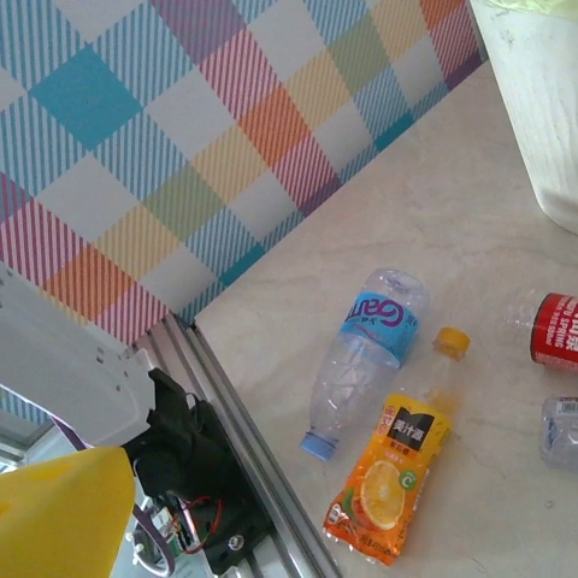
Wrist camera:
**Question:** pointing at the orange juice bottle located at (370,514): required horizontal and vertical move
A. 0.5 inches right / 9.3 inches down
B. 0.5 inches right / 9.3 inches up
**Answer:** A

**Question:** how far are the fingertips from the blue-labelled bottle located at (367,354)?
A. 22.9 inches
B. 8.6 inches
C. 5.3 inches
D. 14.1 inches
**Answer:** D

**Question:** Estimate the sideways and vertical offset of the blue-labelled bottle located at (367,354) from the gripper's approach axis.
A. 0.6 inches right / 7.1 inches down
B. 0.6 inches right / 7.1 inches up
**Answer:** A

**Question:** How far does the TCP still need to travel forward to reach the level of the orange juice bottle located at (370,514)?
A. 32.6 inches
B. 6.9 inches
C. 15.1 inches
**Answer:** B

